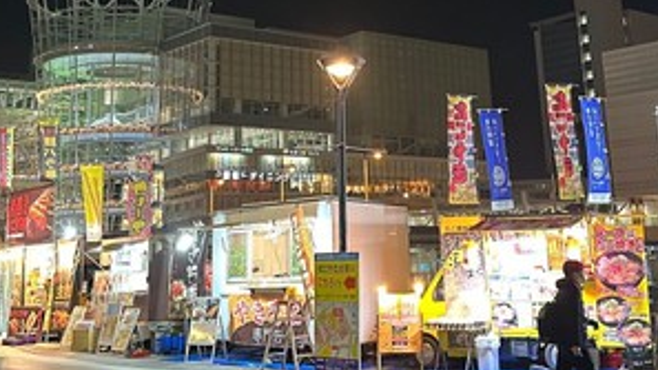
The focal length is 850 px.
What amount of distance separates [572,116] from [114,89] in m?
39.0

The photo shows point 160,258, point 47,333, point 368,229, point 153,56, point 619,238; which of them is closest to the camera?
point 619,238

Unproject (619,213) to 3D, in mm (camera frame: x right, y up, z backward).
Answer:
(5343, -517, -15633)

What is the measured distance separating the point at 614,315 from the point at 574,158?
13190mm

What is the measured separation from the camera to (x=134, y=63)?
59.3 m

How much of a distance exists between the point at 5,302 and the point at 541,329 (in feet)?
88.0

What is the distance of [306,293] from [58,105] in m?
47.3

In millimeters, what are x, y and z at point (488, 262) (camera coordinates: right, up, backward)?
(3083, -1479, -16552)

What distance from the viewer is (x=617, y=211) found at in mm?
16006

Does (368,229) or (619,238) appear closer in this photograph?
(619,238)

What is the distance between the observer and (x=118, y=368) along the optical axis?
18888 mm

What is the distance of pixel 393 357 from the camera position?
1784 centimetres

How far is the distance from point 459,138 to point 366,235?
348 inches

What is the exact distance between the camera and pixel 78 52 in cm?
5883

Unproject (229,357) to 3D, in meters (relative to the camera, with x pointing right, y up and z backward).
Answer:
(-2.36, -4.05, -20.59)

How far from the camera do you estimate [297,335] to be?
60.9ft

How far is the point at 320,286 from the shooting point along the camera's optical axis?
12959 millimetres

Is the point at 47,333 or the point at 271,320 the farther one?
the point at 47,333

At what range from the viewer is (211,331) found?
2084 centimetres

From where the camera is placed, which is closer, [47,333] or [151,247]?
[151,247]

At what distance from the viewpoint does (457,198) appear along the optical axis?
24848 mm

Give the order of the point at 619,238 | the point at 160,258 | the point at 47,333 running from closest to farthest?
the point at 619,238, the point at 160,258, the point at 47,333

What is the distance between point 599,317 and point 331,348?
5.32 m
